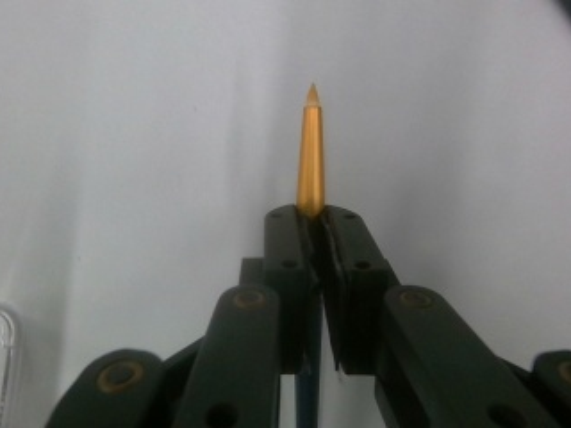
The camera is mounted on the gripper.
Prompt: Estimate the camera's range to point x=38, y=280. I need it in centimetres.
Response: 12.5

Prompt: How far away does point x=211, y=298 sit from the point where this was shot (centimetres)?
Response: 12.9

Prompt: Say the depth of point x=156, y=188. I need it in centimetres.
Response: 12.5

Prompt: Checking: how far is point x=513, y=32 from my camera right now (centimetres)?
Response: 12.8

